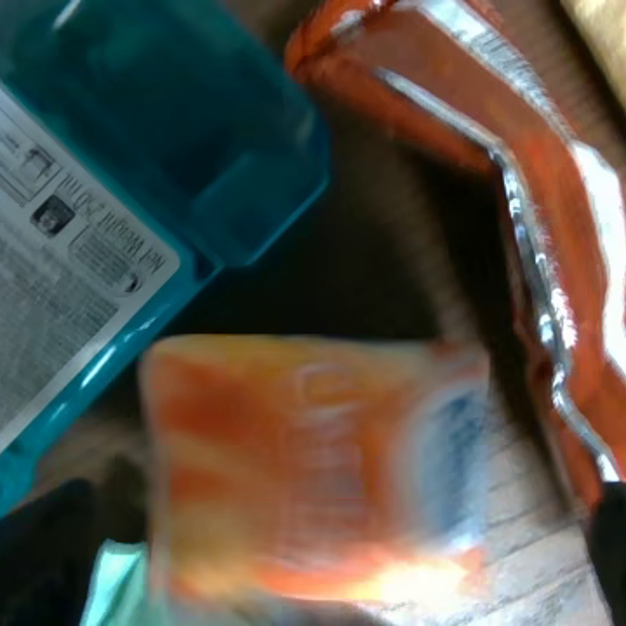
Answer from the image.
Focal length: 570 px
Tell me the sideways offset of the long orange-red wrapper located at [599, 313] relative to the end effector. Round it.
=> right: 0.05m
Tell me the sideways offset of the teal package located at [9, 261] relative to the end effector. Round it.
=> left: 0.06m
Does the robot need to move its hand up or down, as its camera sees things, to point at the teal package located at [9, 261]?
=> up
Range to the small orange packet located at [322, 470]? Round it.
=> ~0.11m
